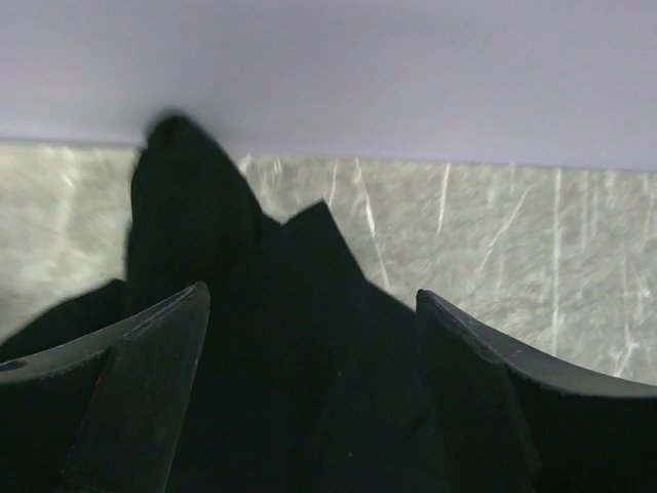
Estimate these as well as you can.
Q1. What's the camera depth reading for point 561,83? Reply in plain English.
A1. Seen from the camera, point 561,83 lies at a depth of 230 mm.

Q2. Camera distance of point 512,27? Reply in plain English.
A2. The z-distance from the camera to point 512,27 is 172 mm.

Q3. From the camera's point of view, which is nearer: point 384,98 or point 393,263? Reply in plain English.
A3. Between point 393,263 and point 384,98, the nearer to the camera turns out to be point 384,98.

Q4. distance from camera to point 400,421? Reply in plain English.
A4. Point 400,421 appears at a camera distance of 292 mm.

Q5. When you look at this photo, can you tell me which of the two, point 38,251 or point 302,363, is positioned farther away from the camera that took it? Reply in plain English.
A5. Checking point 38,251 against point 302,363, the farther from the camera turns out to be point 302,363.

